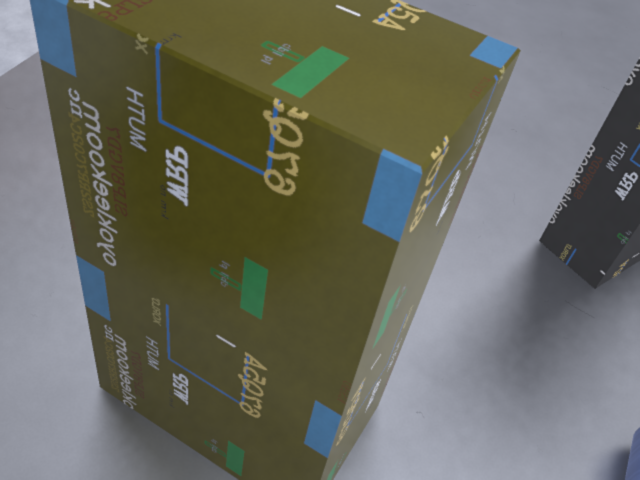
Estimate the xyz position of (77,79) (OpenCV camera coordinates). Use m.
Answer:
(-0.056, -0.037, 0.153)

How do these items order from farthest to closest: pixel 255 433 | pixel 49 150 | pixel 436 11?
pixel 436 11 → pixel 49 150 → pixel 255 433

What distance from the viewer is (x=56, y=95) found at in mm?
160

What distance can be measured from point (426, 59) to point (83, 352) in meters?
0.194

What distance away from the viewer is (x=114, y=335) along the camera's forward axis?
22.4 centimetres

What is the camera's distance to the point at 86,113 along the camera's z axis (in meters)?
0.158

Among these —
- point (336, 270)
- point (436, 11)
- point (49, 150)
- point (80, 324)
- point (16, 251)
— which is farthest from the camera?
point (436, 11)

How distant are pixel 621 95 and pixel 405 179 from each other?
0.211 metres

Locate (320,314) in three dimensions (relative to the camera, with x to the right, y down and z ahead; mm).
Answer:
(0, 18, 157)

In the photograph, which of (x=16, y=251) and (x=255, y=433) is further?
(x=16, y=251)

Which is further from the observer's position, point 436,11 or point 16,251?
point 436,11

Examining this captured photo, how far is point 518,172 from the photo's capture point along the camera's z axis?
39.7 centimetres

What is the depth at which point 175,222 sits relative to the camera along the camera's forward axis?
6.53 inches

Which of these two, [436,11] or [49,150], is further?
[436,11]

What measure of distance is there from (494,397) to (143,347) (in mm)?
152

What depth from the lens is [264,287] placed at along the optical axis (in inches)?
6.39

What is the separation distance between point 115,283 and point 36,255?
120 mm

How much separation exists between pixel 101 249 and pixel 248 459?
0.292ft

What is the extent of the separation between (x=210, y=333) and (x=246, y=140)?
7.4 centimetres

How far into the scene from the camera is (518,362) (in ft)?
0.977

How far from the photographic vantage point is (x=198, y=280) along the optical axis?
0.176 metres

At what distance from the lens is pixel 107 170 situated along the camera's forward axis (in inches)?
6.61

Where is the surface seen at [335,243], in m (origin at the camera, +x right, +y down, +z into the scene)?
(0.003, 0.001, 0.140)
